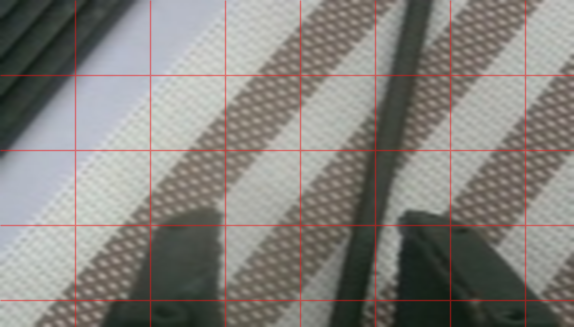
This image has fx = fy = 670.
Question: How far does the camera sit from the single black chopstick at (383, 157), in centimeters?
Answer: 12.8

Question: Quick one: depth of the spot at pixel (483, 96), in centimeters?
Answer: 13.4

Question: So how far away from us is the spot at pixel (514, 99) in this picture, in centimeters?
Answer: 13.4

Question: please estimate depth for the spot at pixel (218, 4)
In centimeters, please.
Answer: 13.9

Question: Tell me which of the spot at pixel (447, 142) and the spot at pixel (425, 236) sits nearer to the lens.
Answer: spot at pixel (425, 236)

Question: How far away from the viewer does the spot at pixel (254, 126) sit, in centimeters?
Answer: 13.1

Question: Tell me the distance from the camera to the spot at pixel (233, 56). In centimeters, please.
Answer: 13.6

